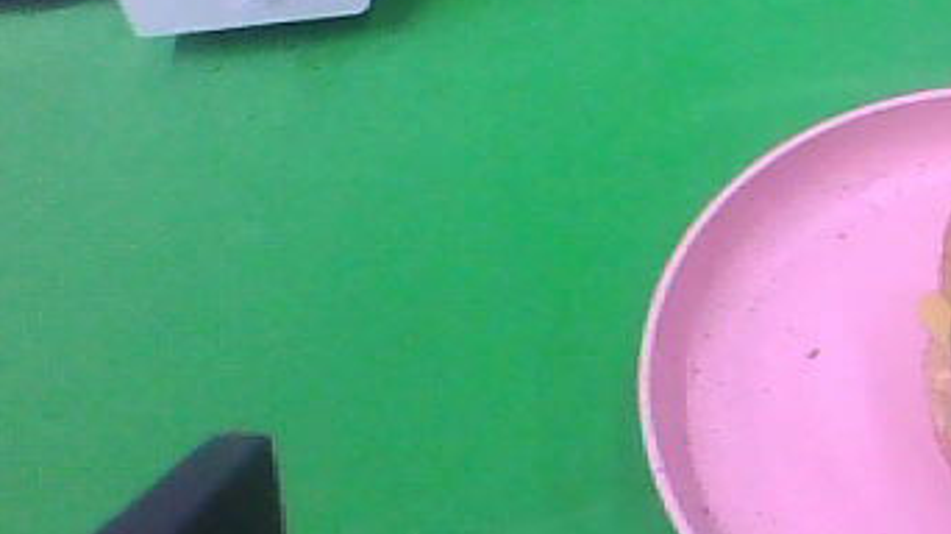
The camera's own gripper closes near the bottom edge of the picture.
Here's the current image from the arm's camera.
Operator: The pink plate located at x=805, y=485: still ahead of the fingertips after they advance 60cm in the direction they face?
Robot: no
Operator: Sideways distance, fingertips to the pink plate? Reply in plain English.
Robot: I'd say 5.0cm to the right.
